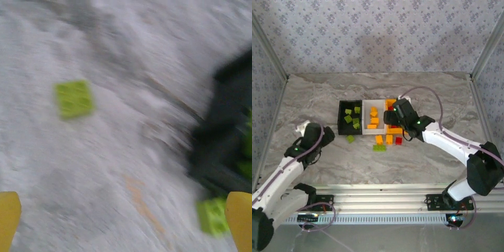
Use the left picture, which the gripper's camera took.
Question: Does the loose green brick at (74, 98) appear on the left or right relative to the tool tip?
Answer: left

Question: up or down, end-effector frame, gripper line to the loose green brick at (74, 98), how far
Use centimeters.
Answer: up: 1.3 cm

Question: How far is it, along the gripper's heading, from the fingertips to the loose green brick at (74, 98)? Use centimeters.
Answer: 11.6 cm

